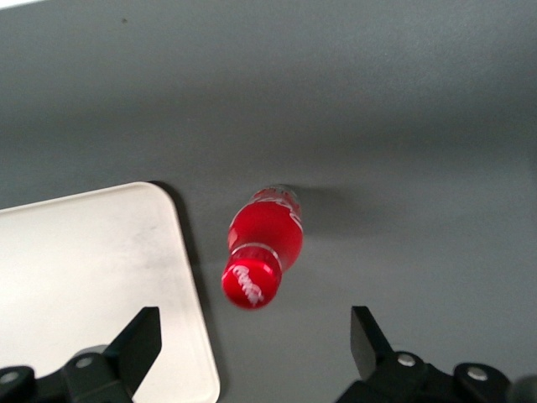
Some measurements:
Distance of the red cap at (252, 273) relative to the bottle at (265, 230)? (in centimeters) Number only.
4.4

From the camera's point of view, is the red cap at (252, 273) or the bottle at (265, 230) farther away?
bottle

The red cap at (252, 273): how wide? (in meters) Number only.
0.027

